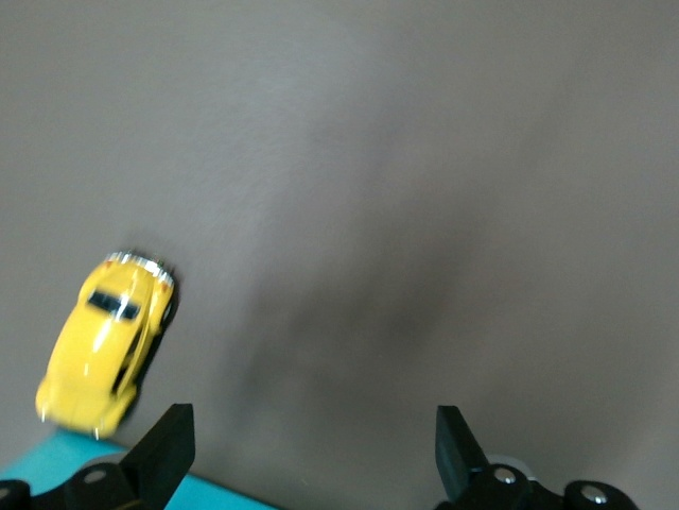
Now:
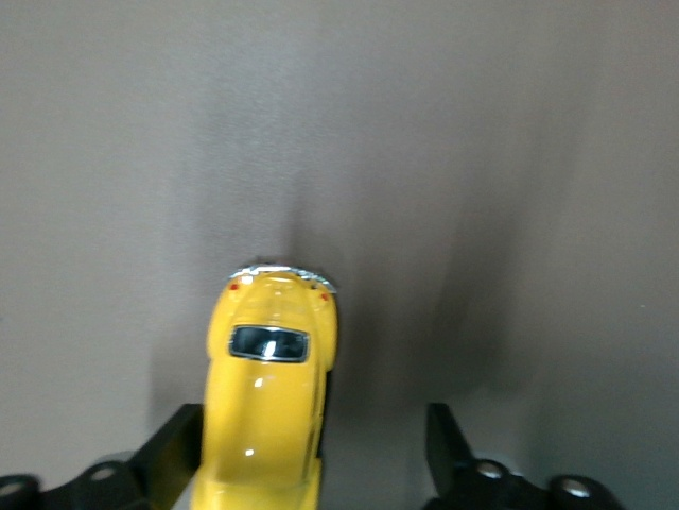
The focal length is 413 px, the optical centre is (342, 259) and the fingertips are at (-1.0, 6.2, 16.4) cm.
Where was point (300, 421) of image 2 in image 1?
[117, 357]
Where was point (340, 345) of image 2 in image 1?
[171, 321]
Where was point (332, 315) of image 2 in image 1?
[165, 299]
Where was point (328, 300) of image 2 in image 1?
[166, 289]
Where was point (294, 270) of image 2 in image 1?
[152, 263]
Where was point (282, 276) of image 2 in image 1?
[141, 266]
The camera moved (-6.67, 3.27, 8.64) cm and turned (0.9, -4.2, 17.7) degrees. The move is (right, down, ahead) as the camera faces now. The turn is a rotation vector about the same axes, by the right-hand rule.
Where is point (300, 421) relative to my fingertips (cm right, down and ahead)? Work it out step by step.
Same point in image 1: (117, 357)
Lens distortion: small
Without the rotation = (117, 357) rotated by (-0.9, 4.2, -17.7) degrees = (193, 418)
Disparity in x = 193 − 300 = -107 px
Pixels from centre = 193 − 342 = -149 px
Depth = (focal length × move right − pixels from centre × move ahead) ÷ disparity = (413 × (-6.67) − (-149) × 8.64) ÷ (-107) = (-2754.71 − (-1287.36)) ÷ (-107) = -1467.35 ÷ (-107) = 13.7 cm
Right of the camera = (x − centre x) × depth ÷ focal length = (300 − 342) × 13.7 ÷ 413 = -1.4 cm
Down from the camera = (y − centre y) × depth ÷ focal length = (421 − 259) × 13.7 ÷ 413 = 5.4 cm
Offset = (right, down, depth) − fingertips = (-1.4, 5.4, 13.7) − (-1.0, 6.2, 16.4) = (-0.4, -0.8, -2.7) cm
Between the fingers? maybe
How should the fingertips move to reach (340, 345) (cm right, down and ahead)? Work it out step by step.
Same point in image 1: (171, 321)
Lens distortion: small
Without the rotation = (171, 321) rotated by (-0.9, 4.2, -17.7) degrees = (232, 369)
Disparity in x = 232 − 340 = -108 px
Pixels from centre = 232 − 342 = -110 px
Depth = (focal length × move right − pixels from centre × move ahead) ÷ disparity = (413 × (-6.67) − (-110) × 8.64) ÷ (-108) = (-2754.71 − (-950.4)) ÷ (-108) = -1804.31 ÷ (-108) = 16.7 cm
Right of the camera = (x − centre x) × depth ÷ focal length = (340 − 342) × 16.7 ÷ 413 = -0.1 cm
Down from the camera = (y − centre y) × depth ÷ focal length = (345 − 259) × 16.7 ÷ 413 = 3.5 cm
Offset = (right, down, depth) − fingertips = (-0.1, 3.5, 16.7) − (-1.0, 6.2, 16.4) = (0.9, -2.7, 0.3) cm
Between the fingers? no
